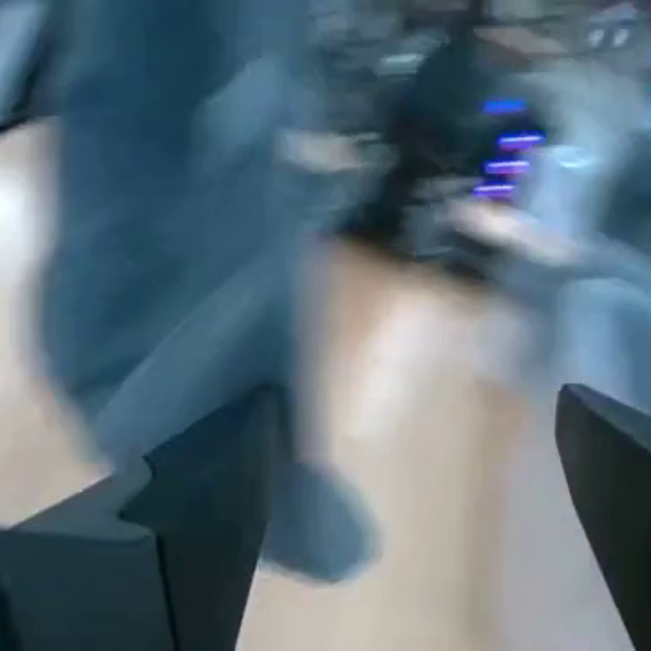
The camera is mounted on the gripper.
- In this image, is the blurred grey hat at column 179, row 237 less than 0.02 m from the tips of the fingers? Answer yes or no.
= No.
